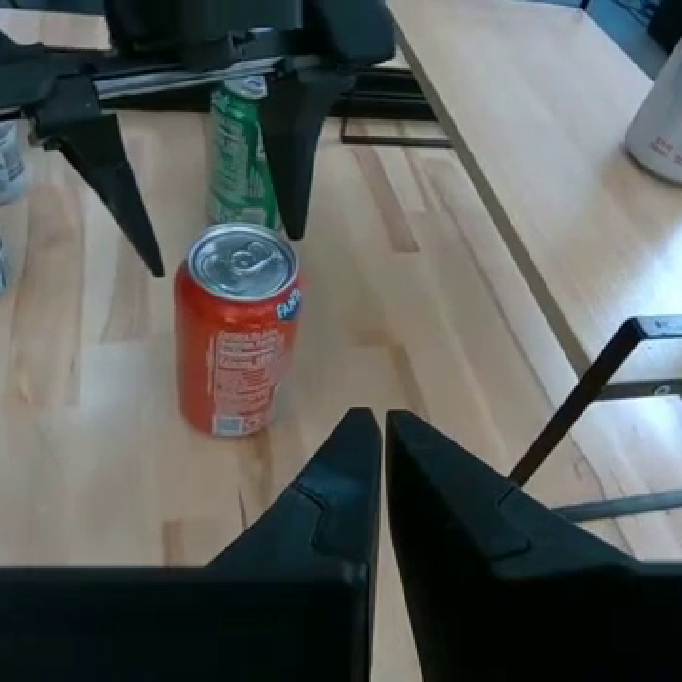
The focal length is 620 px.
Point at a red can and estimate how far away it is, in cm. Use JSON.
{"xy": [235, 277], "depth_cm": 29.5}
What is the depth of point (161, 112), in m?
0.588
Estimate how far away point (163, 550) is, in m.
0.325
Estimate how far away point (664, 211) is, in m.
0.353
